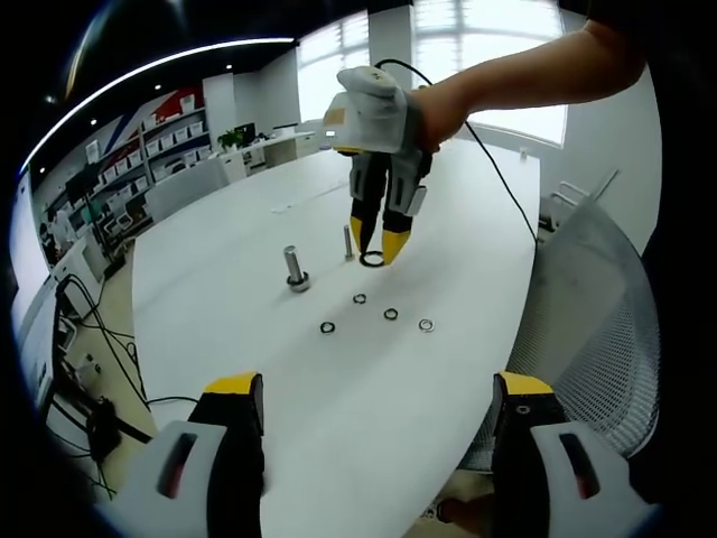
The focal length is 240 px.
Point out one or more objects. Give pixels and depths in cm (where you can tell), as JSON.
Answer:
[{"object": "large washer", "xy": [372, 258], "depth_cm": 39.5}, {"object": "thin small bolt", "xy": [348, 242]}]

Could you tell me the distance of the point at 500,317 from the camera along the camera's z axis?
0.283 metres

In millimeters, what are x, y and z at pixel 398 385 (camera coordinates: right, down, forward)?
(29, 113, 223)

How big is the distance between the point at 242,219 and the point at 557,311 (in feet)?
2.331

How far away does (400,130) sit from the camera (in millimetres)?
167

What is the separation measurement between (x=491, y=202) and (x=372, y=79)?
1.963ft

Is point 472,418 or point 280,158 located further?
point 280,158

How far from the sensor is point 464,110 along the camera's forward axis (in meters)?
0.180

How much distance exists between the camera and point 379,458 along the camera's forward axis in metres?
0.163

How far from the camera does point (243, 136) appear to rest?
2.237 m

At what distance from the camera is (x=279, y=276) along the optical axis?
365 millimetres

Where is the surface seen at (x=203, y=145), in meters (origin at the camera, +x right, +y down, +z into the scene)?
(-2.821, -2.193, 2.824)

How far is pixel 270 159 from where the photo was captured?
2.828m

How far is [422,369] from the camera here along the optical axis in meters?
0.236

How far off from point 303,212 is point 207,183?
71.8cm

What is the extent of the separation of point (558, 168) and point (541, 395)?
9.014ft

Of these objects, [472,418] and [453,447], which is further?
[472,418]

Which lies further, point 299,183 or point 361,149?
point 299,183
